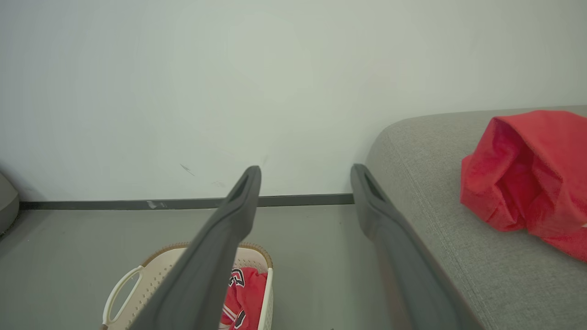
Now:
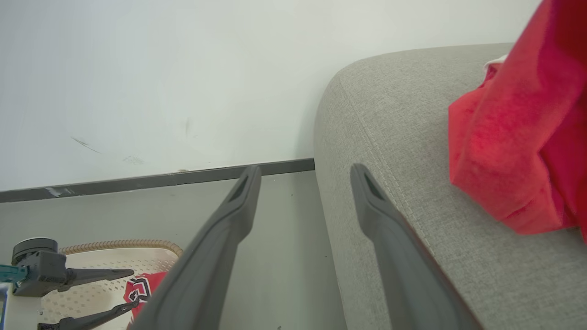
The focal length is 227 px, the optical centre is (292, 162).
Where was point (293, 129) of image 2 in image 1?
[345, 168]
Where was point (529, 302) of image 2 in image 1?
[504, 267]
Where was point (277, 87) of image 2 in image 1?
[337, 136]
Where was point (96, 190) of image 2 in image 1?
[183, 206]
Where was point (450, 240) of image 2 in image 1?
[461, 237]
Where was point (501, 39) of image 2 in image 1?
[523, 103]
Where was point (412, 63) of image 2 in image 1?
[443, 126]
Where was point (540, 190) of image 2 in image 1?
[500, 204]
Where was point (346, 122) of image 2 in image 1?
[394, 165]
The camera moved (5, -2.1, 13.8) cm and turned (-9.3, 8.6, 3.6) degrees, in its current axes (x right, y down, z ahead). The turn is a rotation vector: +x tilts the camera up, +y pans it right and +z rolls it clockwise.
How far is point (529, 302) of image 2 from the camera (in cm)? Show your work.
Match in image 1: (504, 267)
Lens distortion: too large to triangulate
Depth by eye ≈ 10.9 cm
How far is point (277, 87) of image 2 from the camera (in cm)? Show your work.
Match in image 1: (337, 136)
Lens distortion: small
Corrected for the turn = (337, 136) rotated by (9.3, -8.6, -3.6) degrees = (300, 97)
Disparity in x = 300 − 277 = 23 px
Pixels from centre = 300 − 292 = 8 px
Depth = (focal length × move right − pixels from centre × move ahead) / disparity = (227 × 5 − 8 × 13.8) / 23 = (1135 − 110.4) / 23 = 1024.6 / 23 = 44.5 cm
